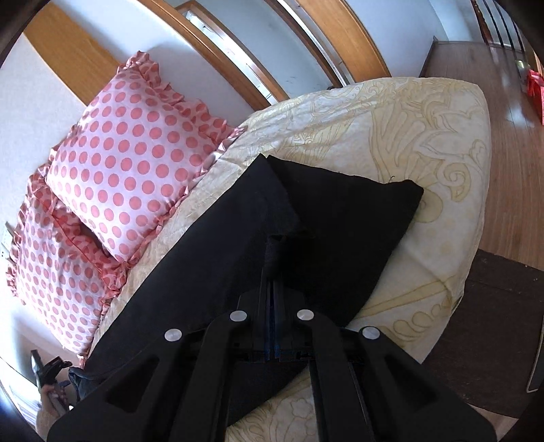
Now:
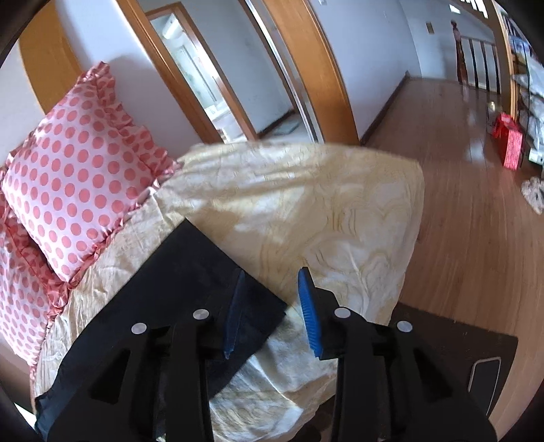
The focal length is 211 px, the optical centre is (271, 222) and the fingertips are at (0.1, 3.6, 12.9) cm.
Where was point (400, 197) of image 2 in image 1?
[475, 105]
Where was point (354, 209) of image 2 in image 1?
[442, 114]
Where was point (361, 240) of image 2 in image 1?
[461, 133]
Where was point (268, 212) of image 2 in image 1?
[363, 129]
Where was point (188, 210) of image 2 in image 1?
[270, 151]
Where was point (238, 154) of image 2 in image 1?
[309, 102]
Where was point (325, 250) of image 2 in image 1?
[433, 143]
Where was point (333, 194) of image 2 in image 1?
[420, 107]
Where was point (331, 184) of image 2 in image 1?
[414, 101]
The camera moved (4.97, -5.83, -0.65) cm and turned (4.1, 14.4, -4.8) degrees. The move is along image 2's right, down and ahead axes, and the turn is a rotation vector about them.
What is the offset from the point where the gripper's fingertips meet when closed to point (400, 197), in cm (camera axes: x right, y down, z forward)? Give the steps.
In image 1: (475, 105)
Lens distortion: too large to triangulate
Depth ≈ 14.5 cm
Right of the camera ≈ 10.3 cm
Down from the camera ≈ -2.0 cm
From the fingertips = (right, down, depth) − fingertips = (10.3, -2.0, 14.5) − (0.1, 3.6, 12.9) = (10.2, -5.6, 1.6) cm
Is that point where the fingertips would close? no
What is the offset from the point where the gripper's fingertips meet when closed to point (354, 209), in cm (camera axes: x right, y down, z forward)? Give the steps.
In image 1: (442, 114)
Lens distortion: too large to triangulate
Depth ≈ 15.6 cm
Right of the camera ≈ 6.4 cm
Down from the camera ≈ -1.0 cm
From the fingertips = (right, down, depth) − fingertips = (6.4, -1.0, 15.6) − (0.1, 3.6, 12.9) = (6.3, -4.6, 2.7) cm
Is that point where the fingertips would close? no
